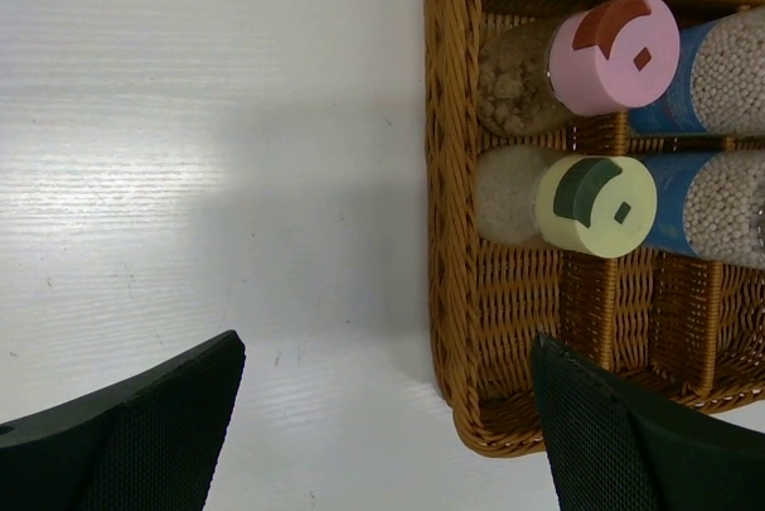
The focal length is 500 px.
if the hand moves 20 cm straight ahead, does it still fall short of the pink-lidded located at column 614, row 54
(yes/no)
No

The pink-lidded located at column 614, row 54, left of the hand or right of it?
Right

